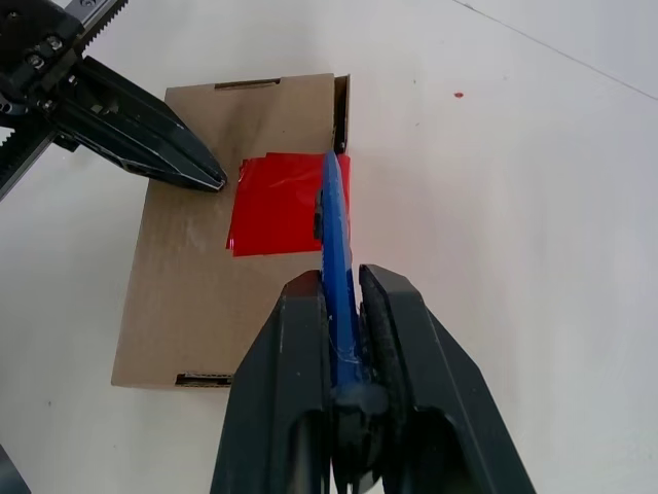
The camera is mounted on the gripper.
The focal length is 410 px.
What's the z-distance of point (345, 383) from the camera, in cm? Roughly is fine. Number only. Answer: 7
From the camera, how far is point (30, 59), in cm? Roughly is fine. Number only. Answer: 14
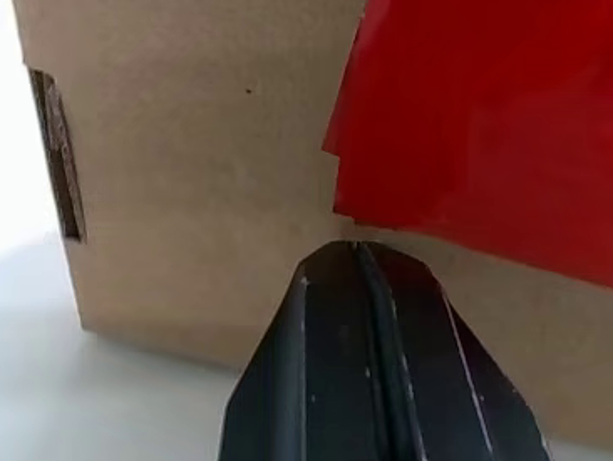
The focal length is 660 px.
What's the z-distance of point (587, 341) from the camera, in cm? Roughly is fine. Number only. Answer: 9
From the camera, how far is point (114, 98), in cm? Roughly is fine. Number only. Answer: 9
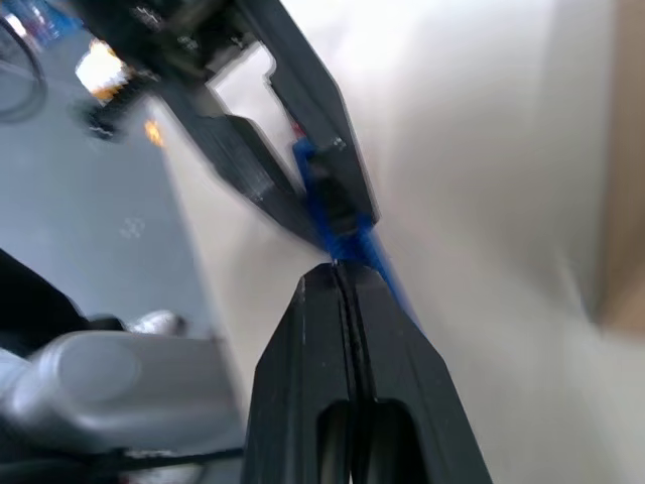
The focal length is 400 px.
What's the z-distance of point (509, 443) from the camera, in cm? Roughly is fine. Number only. Answer: 9
From the camera, how far is point (456, 278), in cm? Roughly is fine. Number only. Answer: 12
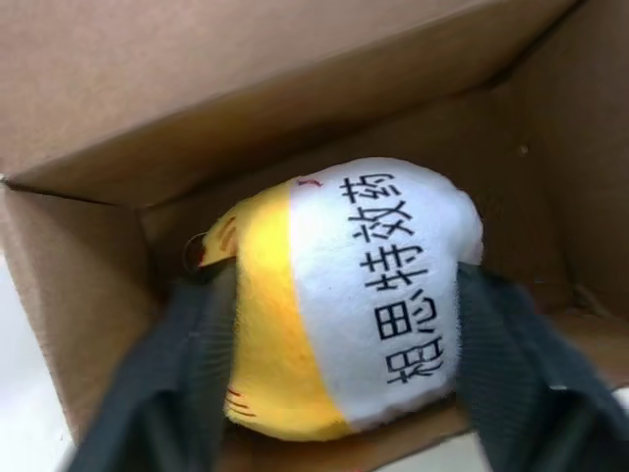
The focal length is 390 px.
What's the z-distance of point (92, 311) from the camera, in cm? Roughly is fine. Number only. Answer: 9
From the camera, how far is point (285, 384), in cm? Roughly is fine. Number only. Answer: 9
